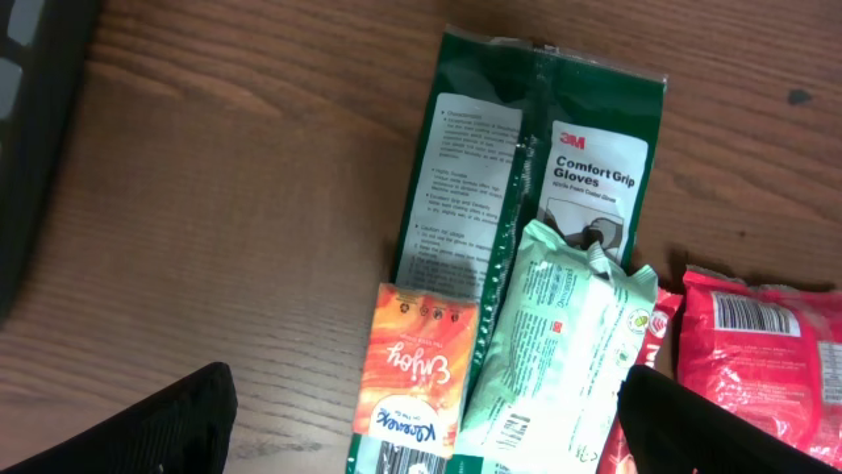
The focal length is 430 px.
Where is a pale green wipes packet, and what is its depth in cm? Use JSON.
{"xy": [576, 308], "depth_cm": 21.5}
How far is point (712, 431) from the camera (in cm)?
6.6
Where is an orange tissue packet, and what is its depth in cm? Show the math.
Location: (416, 366)
Edges: (401, 445), (431, 294)
Size in pixels = √((431 - 401)² + (445 - 294)²) = 154 px
True size ≈ 7.4 cm
Depth = focal length · true size / size in pixels = 430 · 7.4 / 154 = 20.7 cm
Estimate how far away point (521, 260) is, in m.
0.225
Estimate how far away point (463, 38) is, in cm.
25.9
